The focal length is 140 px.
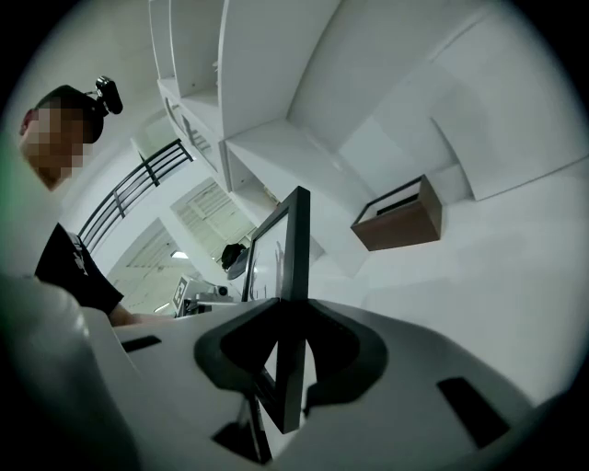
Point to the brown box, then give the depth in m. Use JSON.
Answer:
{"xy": [398, 220], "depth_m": 0.250}

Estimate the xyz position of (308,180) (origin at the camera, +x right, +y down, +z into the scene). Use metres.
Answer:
(0.036, -0.143, 0.364)

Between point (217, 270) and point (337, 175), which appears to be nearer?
point (337, 175)

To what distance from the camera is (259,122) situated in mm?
347

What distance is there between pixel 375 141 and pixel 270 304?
0.420 metres

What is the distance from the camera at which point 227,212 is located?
3.614m

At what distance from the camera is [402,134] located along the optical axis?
23.5 centimetres

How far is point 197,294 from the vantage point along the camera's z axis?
0.195m

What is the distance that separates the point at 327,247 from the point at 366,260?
0.413 feet

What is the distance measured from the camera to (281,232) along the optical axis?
5.33 inches

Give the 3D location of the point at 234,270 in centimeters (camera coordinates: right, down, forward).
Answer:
(-51.1, 31.5, 108.9)

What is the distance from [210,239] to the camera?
326.5cm

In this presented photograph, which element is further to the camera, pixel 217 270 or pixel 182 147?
pixel 182 147

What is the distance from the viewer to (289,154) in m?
0.363

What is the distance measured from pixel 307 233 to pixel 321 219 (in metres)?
0.245

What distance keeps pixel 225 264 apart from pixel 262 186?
3.434 ft

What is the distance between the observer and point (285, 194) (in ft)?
1.088

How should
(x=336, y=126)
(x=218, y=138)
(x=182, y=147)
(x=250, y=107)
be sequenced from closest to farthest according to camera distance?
(x=250, y=107) < (x=218, y=138) < (x=336, y=126) < (x=182, y=147)
